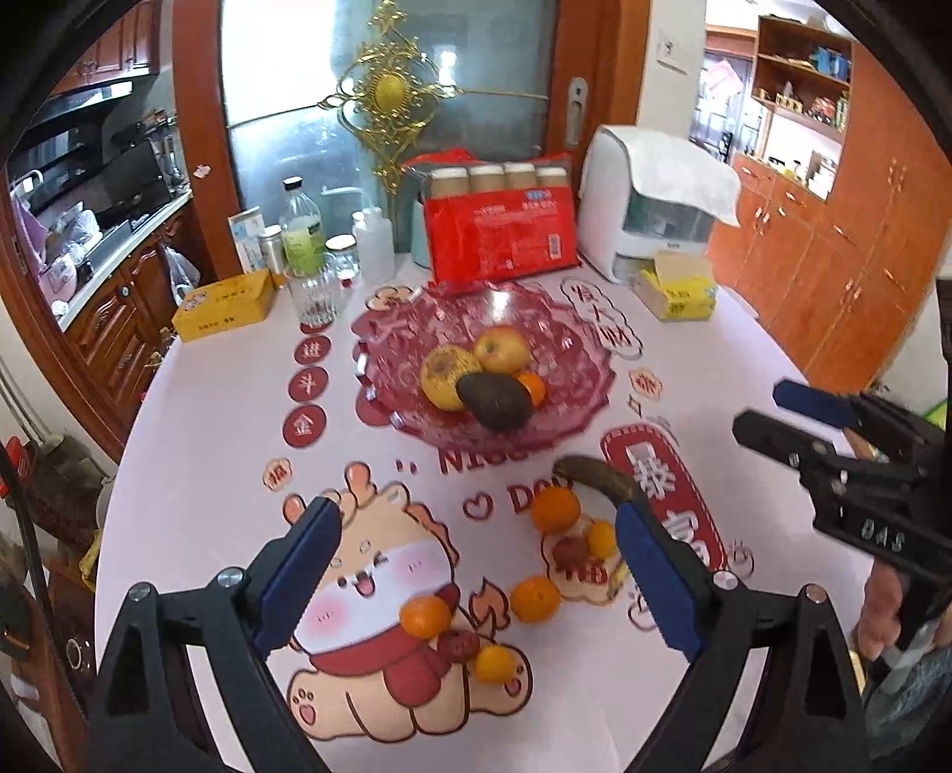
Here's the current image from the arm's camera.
> Which way should the yellow tissue box near (x=236, y=301) slide to reach the farther side edge of the photo, left or right?
Right
> Would panning the wrist camera slightly right bring the cloth near (x=672, y=170) nearer the image centre?
Yes
